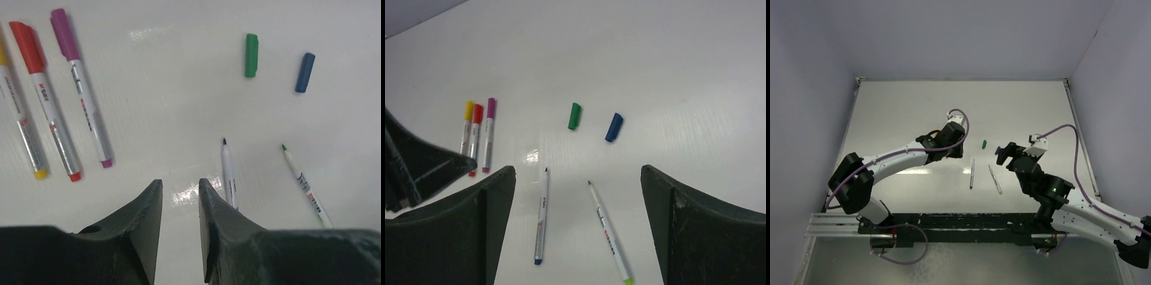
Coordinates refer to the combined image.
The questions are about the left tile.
| nearest to cam (the green-tipped pen located at (307, 187)|the green cap located at (251, 55)) | The green cap. |
| the blue-tipped pen located at (228, 177) z distance from camera | 0.25 metres. |
| the point at (265, 220) distance from viewpoint | 0.27 metres. |
| sensor-to-blue cap located at (304, 72) distance | 0.25 metres. |
| estimated depth of the point at (131, 17) | 0.21 metres. |
| the point at (316, 42) depth value | 0.26 metres. |
| range to the point at (228, 10) | 0.23 metres. |
